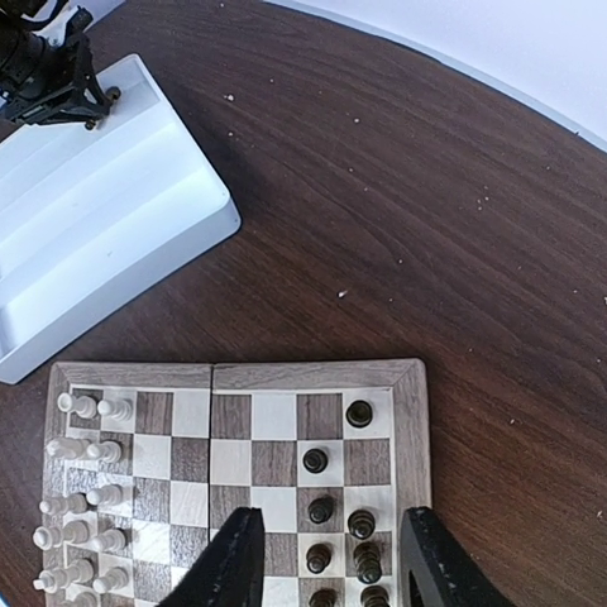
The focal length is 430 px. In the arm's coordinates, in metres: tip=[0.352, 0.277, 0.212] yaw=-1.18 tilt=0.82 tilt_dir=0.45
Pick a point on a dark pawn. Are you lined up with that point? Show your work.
Dark pawn: pixel (362, 521)
Spot straight below the gripper: (350, 494)
Gap right in the picture: about 0.007 m
Gap up in the picture: about -0.017 m
Picture right, in the arm's axes = (cos(yaw), sin(yaw)) = (cos(-1.18), sin(-1.18)) = (0.381, -0.925)
Picture up, in the arm's axes = (-sin(yaw), cos(yaw)) = (0.925, 0.381)
Move = gap right * picture right + gap up * picture up = 0.007 * (0.381, -0.925) + (-0.017) * (0.925, 0.381) = (-0.013, -0.013) m
New position = tip + move = (0.352, 0.277) + (-0.013, -0.013) = (0.339, 0.264) m
Distance to move = sqrt((-0.013)^2 + (-0.013)^2) = 0.018 m
Lined up (within 0.02 m)? 0.018 < 0.02, so yes
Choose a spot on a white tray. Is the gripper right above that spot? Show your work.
White tray: pixel (75, 218)
Spot straight below the gripper: (350, 494)
Gap right in the picture: about -0.260 m
Gap up in the picture: about 0.237 m
Picture right, in the arm's axes = (cos(yaw), sin(yaw)) = (cos(-1.18), sin(-1.18)) = (0.381, -0.925)
Picture up, in the arm's axes = (-sin(yaw), cos(yaw)) = (0.925, 0.381)
Move = gap right * picture right + gap up * picture up = -0.260 * (0.381, -0.925) + 0.237 * (0.925, 0.381) = (0.120, 0.331) m
New position = tip + move = (0.352, 0.277) + (0.120, 0.331) = (0.472, 0.608) m
Distance to move = sqrt(0.120^2 + 0.331^2) = 0.352 m
Lined up (within 0.02 m)? 0.352 >= 0.02, so no
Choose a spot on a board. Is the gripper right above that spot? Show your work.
Board: pixel (215, 439)
Spot straight below the gripper: (350, 494)
Gap right in the picture: about -0.088 m
Gap up in the picture: about 0.036 m
Picture right, in the arm's axes = (cos(yaw), sin(yaw)) = (cos(-1.18), sin(-1.18)) = (0.381, -0.925)
Picture up, in the arm's axes = (-sin(yaw), cos(yaw)) = (0.925, 0.381)
Move = gap right * picture right + gap up * picture up = -0.088 * (0.381, -0.925) + 0.036 * (0.925, 0.381) = (0.000, 0.095) m
New position = tip + move = (0.352, 0.277) + (0.000, 0.095) = (0.352, 0.372) m
Distance to move = sqrt(0.000^2 + 0.095^2) = 0.095 m
Lined up (within 0.02 m)? 0.095 >= 0.02, so no
